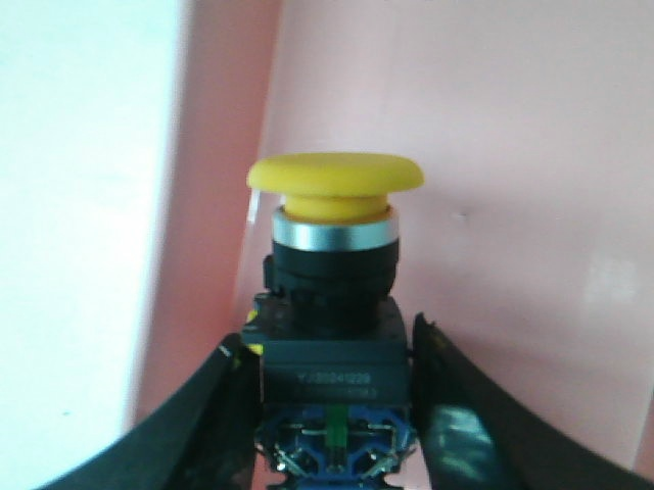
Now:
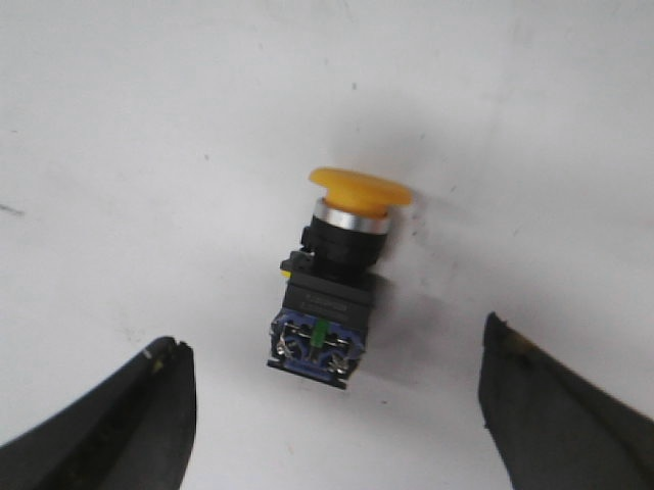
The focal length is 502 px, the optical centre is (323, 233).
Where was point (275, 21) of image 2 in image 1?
out of view
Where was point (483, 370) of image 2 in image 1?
on the gripper
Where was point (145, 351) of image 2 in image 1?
on the gripper
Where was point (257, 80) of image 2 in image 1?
out of view
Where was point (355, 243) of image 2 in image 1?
moved
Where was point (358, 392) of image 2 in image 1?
out of view
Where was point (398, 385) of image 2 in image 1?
out of view
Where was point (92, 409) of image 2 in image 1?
on the gripper
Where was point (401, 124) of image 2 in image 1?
out of view
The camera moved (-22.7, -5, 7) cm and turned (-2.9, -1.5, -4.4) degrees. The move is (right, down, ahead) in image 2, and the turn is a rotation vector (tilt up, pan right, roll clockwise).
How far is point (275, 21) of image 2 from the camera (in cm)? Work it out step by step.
Match in image 1: out of view, so can't triangulate
Depth ≈ 20.9 cm
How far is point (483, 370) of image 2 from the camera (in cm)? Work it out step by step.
Match in image 1: it moves with the camera, so can't triangulate
Depth ≈ 11.3 cm
